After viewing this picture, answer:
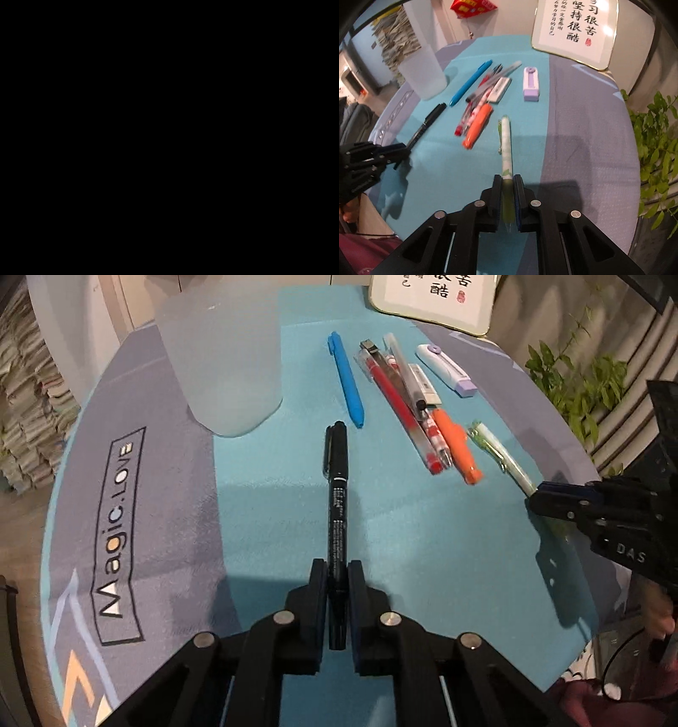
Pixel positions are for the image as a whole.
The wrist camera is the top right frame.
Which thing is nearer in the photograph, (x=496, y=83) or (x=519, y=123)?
(x=519, y=123)

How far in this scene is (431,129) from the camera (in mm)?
177

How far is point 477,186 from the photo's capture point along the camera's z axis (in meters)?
0.13

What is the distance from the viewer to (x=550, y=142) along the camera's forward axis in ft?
0.47

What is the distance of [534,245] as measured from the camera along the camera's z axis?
9.7 cm

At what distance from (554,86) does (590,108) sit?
6.8 centimetres

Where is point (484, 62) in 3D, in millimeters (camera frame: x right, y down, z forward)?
(-48, -173, 233)

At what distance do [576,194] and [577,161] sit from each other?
0.124ft

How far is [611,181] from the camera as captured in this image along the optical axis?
0.366 feet

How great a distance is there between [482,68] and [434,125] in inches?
5.68

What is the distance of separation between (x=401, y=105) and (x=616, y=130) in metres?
0.43

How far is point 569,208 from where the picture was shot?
0.357 ft

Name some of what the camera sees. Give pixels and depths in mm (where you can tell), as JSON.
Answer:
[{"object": "green plant", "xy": [656, 144]}, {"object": "pale green pen", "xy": [506, 146], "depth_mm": 140}, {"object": "white eraser", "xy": [499, 89], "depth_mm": 181}]

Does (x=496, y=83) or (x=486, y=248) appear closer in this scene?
(x=486, y=248)

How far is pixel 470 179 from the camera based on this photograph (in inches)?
5.33

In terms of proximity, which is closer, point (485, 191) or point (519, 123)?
point (485, 191)

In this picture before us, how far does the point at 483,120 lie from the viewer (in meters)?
0.16

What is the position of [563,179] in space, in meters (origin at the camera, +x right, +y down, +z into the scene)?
(0.058, 0.037, 0.123)
